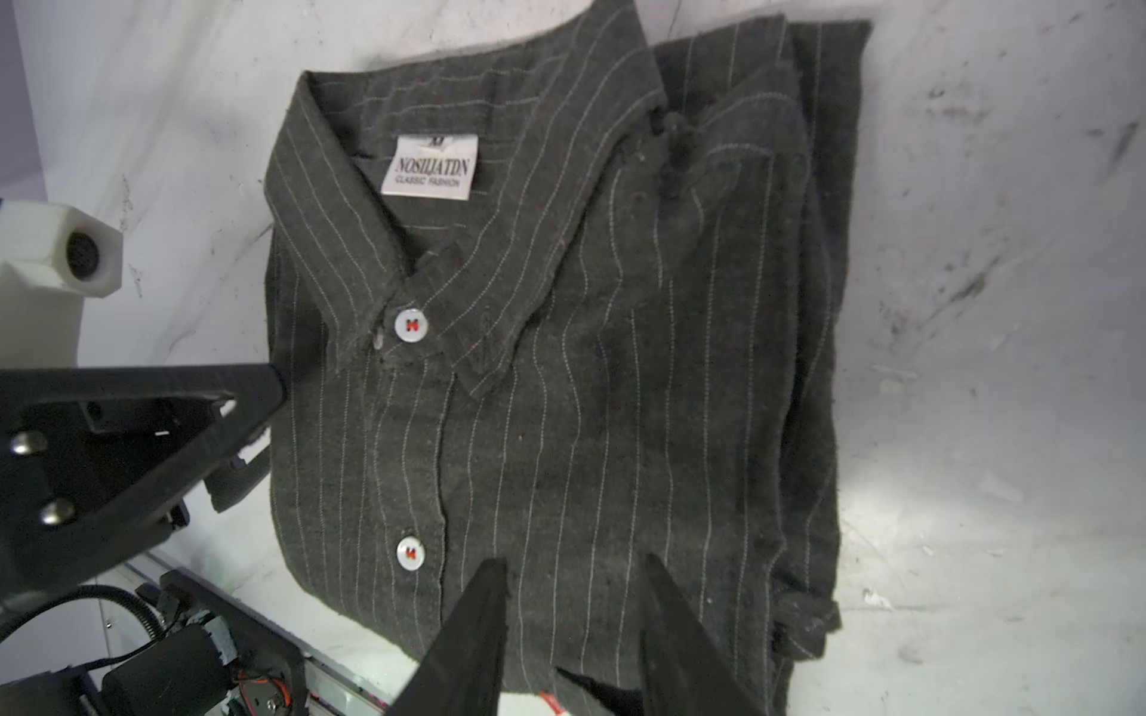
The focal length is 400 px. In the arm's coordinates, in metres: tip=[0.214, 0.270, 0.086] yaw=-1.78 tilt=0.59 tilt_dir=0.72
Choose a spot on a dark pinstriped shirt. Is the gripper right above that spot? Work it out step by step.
Dark pinstriped shirt: at (598, 421)
Going straight down, the gripper lands at: (617, 506)
Offset right in the picture ~ -0.005 m
Offset up in the picture ~ 0.025 m
Picture right, in the arm's axes = (cos(yaw), sin(yaw)) = (cos(-1.78), sin(-1.78)) = (-0.208, -0.978)
Picture up, in the arm's axes = (-sin(yaw), cos(yaw)) = (0.978, -0.208)
Move = offset right * picture right + offset up * picture up = -0.005 * (-0.208, -0.978) + 0.025 * (0.978, -0.208) = (0.025, 0.000) m
Goal = tip + move = (0.214, 0.270) + (0.025, 0.000) = (0.239, 0.270) m
Length of the move = sqrt(0.025**2 + 0.000**2) = 0.025 m
Lined up (within 0.02 m)? 0.025 >= 0.02, so no
